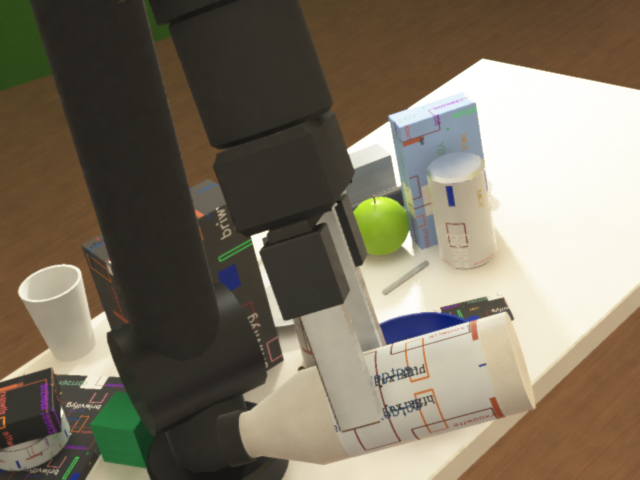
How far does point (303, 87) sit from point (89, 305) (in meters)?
2.740

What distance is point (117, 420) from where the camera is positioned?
1206 mm

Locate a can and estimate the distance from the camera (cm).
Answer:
(462, 210), 135.4 cm

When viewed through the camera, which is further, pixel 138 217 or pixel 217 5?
pixel 138 217

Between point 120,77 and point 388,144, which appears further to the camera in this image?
point 388,144

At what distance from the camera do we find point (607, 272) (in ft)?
4.406

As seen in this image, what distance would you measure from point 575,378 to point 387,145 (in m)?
1.138

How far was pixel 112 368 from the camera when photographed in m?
1.372

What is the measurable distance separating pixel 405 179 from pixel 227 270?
285 mm

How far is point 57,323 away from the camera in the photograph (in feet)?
4.475

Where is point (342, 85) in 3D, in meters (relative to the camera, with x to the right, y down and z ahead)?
(0.076, -0.525, 4.142)

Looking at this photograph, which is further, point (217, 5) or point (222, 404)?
point (222, 404)

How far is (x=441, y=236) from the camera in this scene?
1.390 meters

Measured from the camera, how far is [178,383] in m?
1.066

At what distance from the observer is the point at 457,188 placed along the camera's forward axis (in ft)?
4.394

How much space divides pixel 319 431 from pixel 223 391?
1.477 feet

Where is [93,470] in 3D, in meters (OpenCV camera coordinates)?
(-0.229, 0.233, 1.229)

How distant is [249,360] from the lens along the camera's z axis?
1.089 meters
